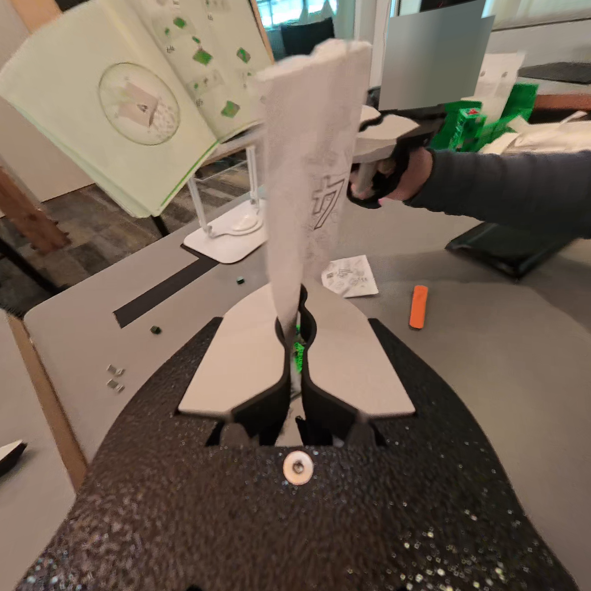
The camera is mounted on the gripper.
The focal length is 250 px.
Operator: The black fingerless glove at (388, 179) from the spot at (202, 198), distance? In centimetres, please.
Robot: About 246.2 centimetres.
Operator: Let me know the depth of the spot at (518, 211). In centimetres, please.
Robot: I'd estimate 30.8 centimetres.
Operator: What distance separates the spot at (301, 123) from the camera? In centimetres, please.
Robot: It's 6.4 centimetres away.
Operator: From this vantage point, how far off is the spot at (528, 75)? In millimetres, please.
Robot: 876 millimetres from the camera.
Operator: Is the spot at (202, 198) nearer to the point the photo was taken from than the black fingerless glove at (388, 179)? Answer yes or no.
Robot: no
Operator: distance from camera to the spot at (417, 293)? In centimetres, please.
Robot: About 34.4 centimetres from the camera.
